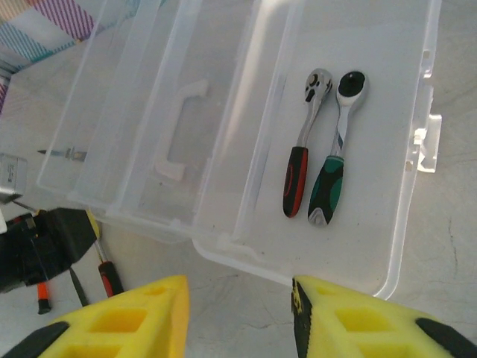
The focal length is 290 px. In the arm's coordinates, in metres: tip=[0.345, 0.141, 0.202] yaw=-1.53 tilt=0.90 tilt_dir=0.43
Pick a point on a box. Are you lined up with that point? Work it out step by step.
Box: at (387, 224)
Spot straight below the gripper: (335, 287)
Error right in the picture: about 0.049 m
Error up in the picture: about 0.049 m
Picture right, in the arm's axes = (cos(yaw), sin(yaw)) = (cos(-1.53), sin(-1.53)) = (0.041, -0.999)
Picture up, in the arm's axes = (-sin(yaw), cos(yaw)) = (0.999, 0.041)
Move = error right * picture right + error up * picture up = 0.049 * (0.041, -0.999) + 0.049 * (0.999, 0.041) = (0.051, -0.047) m
Goal = tip + move = (0.345, 0.141) + (0.051, -0.047) = (0.396, 0.094) m
Distance to move = sqrt(0.051^2 + (-0.047)^2) = 0.069 m
Lined up (within 0.02 m)? 0.069 >= 0.02, so no
